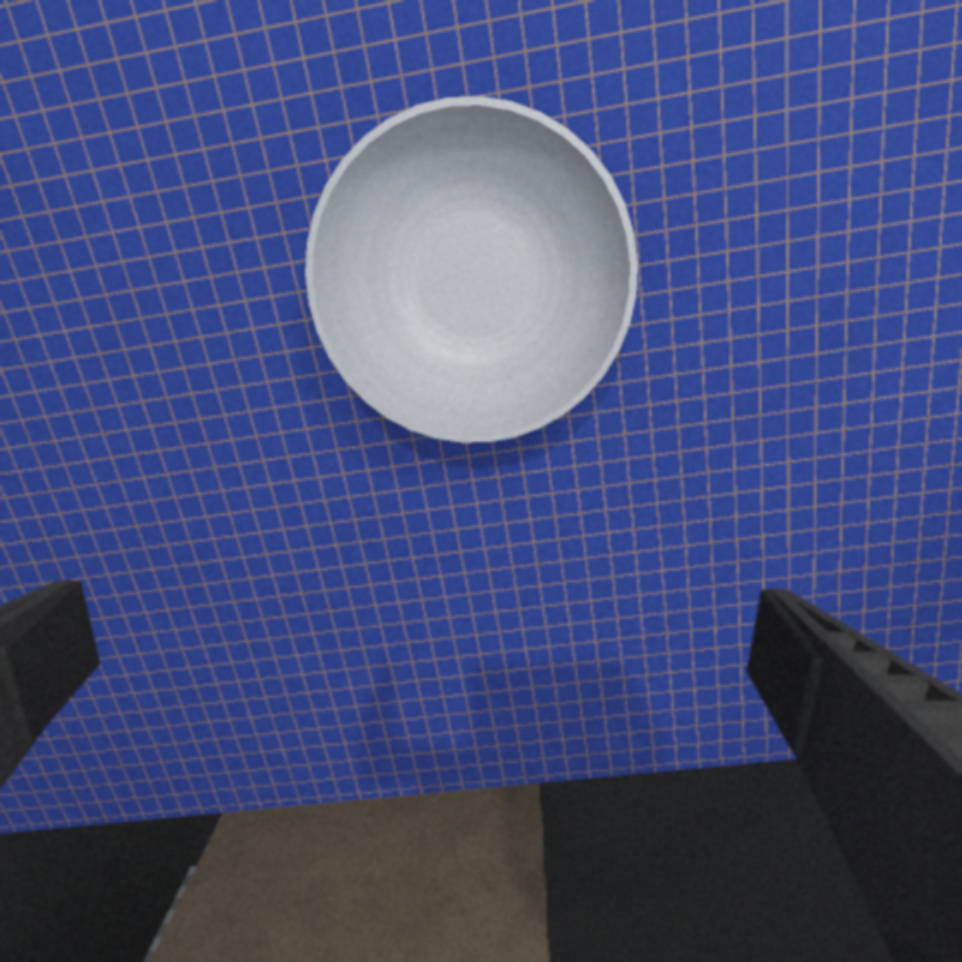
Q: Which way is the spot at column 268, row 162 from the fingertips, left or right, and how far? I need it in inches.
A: Left by 3.8in.
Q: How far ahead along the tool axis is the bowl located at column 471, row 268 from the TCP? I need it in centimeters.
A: 26.5cm.
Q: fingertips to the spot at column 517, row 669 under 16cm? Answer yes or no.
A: No.
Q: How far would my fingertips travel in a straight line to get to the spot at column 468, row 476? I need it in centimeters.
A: 27.9cm.
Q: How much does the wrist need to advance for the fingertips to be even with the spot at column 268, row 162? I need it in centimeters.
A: 27.2cm.
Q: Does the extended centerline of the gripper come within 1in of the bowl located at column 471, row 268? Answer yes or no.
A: No.
